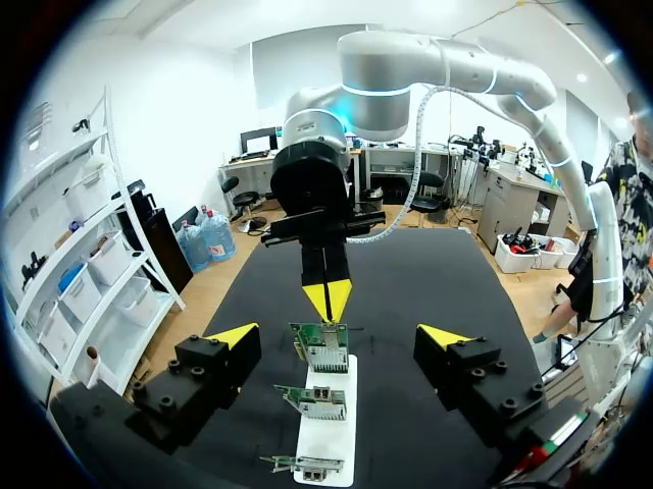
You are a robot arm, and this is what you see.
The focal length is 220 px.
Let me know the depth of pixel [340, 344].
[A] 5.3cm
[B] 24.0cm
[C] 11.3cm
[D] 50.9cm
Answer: B
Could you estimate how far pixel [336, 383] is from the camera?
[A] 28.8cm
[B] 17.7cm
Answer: A
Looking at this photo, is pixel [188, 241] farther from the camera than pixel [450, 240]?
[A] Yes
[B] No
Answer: A
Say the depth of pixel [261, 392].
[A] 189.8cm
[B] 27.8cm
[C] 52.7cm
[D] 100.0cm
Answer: B
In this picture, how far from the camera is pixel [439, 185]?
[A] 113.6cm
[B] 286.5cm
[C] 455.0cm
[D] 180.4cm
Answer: D
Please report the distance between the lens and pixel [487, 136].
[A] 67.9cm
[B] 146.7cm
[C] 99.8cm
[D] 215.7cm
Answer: D
